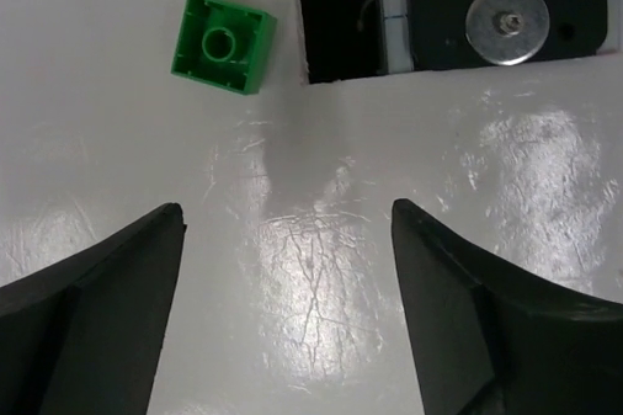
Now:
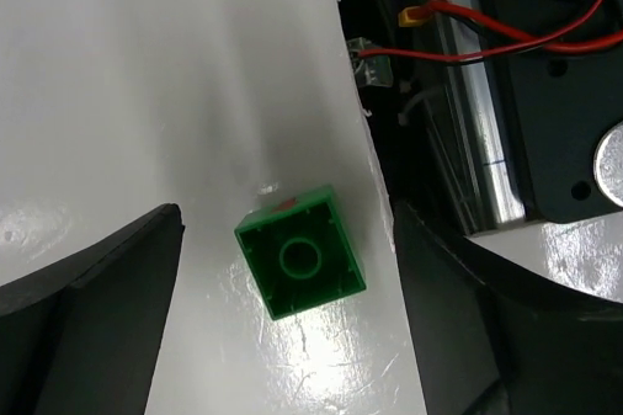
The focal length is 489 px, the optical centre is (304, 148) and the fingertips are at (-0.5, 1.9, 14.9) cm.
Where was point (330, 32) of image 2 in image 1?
out of view
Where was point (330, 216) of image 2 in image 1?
[257, 28]
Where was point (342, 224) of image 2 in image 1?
[265, 42]
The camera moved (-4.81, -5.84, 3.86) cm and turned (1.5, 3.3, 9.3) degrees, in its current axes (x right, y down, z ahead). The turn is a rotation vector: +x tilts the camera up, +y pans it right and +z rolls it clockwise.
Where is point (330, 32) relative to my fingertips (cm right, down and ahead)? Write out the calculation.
Same point in image 1: out of view, so can't triangulate
Depth by eye ≈ 16.0 cm
Right of the camera = (x - centre x) · depth / focal length = (330 - 304) · 16.0 / 489 = 0.9 cm
Down from the camera = (y - centre y) · depth / focal length = (32 - 148) · 16.0 / 489 = -3.8 cm
From the fingertips = (right, down, depth) - fingertips = (0.9, -3.8, 16.0) - (-0.5, 1.9, 14.9) = (1.4, -5.7, 1.1) cm
Between the fingers? no
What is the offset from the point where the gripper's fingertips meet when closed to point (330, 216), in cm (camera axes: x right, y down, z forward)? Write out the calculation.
Same point in image 1: (257, 28)
Lens distortion: small
Without the rotation = (257, 28) rotated by (-1.5, -3.3, -9.3) degrees = (211, 52)
Disparity in y = 52 - 216 = -164 px
Pixels from centre = 52 - 148 = -96 px
Depth = (focal length · move down - pixels from centre · move ahead) / disparity = (489 · (-5.84) - (-96) · 3.86) / (-164) = (-2855.76 - (-370.56)) / (-164) = -2485.2 / (-164) = 15.2 cm
Right of the camera = (x - centre x) · depth / focal length = (330 - 304) · 15.2 / 489 = 0.8 cm
Down from the camera = (y - centre y) · depth / focal length = (216 - 148) · 15.2 / 489 = 2.1 cm
From the fingertips = (right, down, depth) - fingertips = (0.8, 2.1, 15.2) - (-0.5, 1.9, 14.9) = (1.3, 0.2, 0.3) cm
Between the fingers? yes
